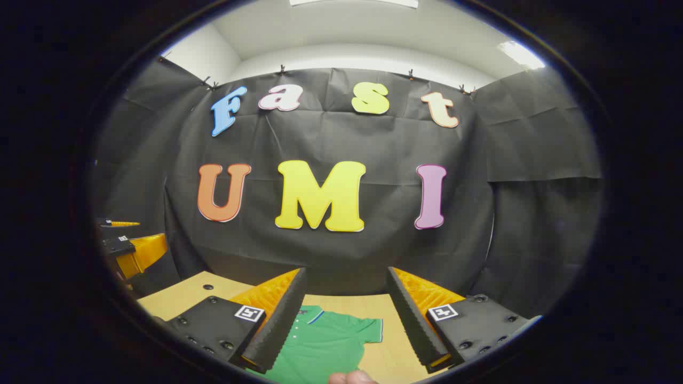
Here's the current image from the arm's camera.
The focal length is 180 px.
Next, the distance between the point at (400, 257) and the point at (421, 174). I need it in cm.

Estimated: 41.2 cm.

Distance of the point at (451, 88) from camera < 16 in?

No.

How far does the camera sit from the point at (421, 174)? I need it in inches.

It's about 26.7 in away.

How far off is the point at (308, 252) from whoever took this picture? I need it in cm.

Roughly 62.8 cm from the viewpoint.

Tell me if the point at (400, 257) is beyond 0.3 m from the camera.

Yes.

